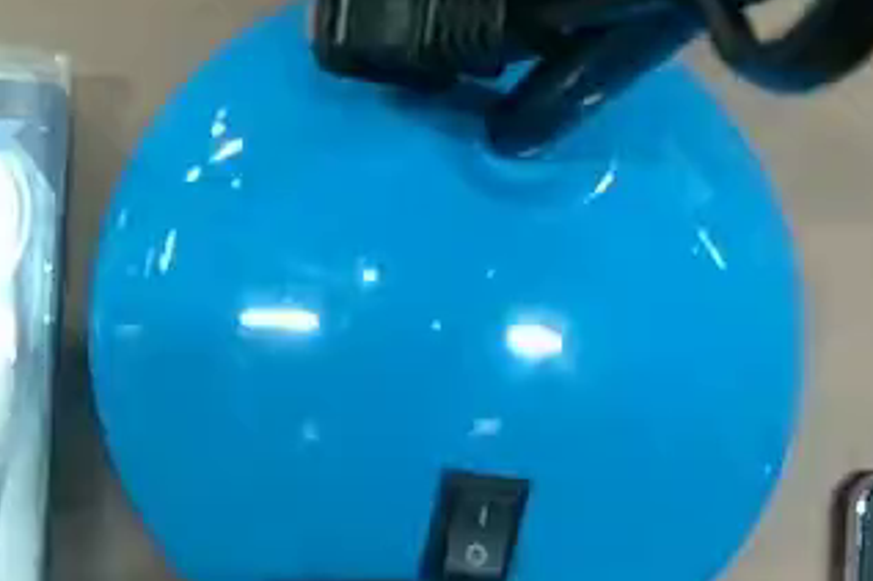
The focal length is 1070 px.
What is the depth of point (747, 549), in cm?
21.9
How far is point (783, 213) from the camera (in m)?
0.216
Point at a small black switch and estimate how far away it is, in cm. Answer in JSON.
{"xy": [480, 508], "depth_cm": 17.3}
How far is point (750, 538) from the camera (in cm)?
21.9
